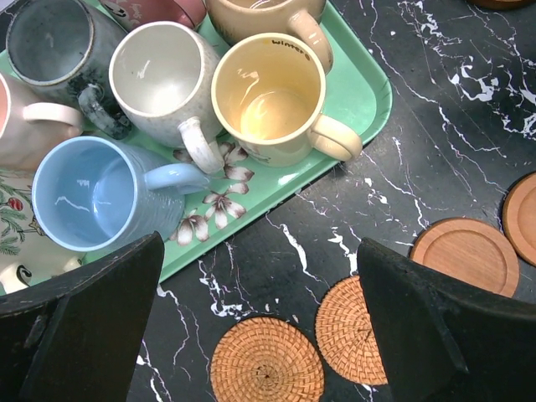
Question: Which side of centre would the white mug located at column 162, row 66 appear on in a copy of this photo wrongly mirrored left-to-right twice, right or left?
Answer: Left.

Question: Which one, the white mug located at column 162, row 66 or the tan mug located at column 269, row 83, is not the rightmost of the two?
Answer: The white mug.

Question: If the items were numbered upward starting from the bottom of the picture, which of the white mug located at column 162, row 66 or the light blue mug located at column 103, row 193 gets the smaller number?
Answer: The light blue mug.

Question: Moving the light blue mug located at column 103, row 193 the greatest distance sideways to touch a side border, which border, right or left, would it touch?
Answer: Right.

